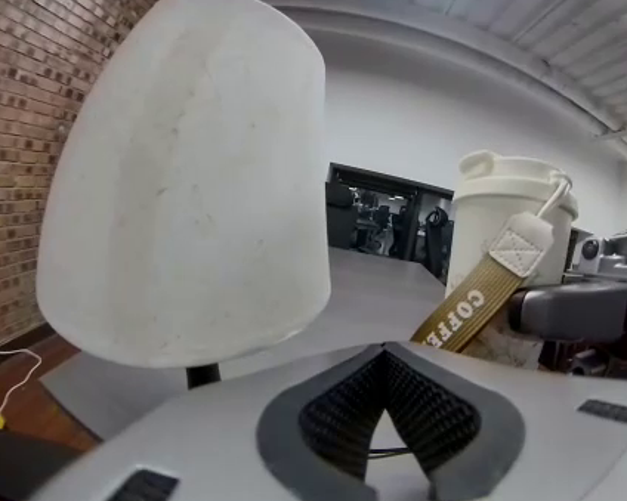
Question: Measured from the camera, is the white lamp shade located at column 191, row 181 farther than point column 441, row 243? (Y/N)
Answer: N

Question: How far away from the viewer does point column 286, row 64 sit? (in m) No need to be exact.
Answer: Estimated at 0.09 metres.

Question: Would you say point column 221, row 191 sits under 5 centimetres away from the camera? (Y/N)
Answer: N

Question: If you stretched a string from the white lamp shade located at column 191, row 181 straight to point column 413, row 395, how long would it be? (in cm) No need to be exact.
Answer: 12 centimetres or so.

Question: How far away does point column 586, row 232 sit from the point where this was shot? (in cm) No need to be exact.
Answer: I'd estimate 153 centimetres.

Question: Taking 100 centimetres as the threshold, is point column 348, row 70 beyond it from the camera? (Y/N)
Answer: Y

